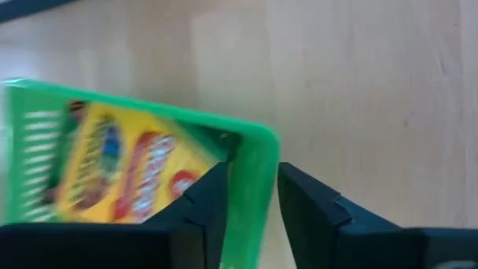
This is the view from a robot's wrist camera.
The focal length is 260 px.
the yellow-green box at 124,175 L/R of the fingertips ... left
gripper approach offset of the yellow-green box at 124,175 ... 3.0 centimetres
